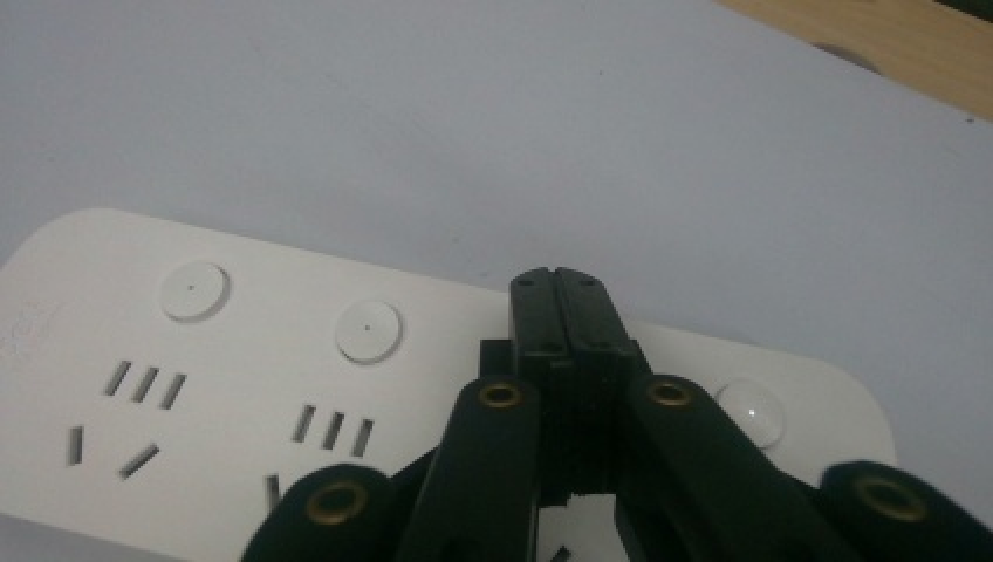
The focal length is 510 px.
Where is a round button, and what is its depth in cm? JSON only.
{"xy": [371, 326], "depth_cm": 11.1}
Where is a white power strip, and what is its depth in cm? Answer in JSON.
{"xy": [226, 361], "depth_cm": 10.8}
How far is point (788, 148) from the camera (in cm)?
17.8
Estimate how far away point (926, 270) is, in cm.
15.9
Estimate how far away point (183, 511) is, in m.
0.10
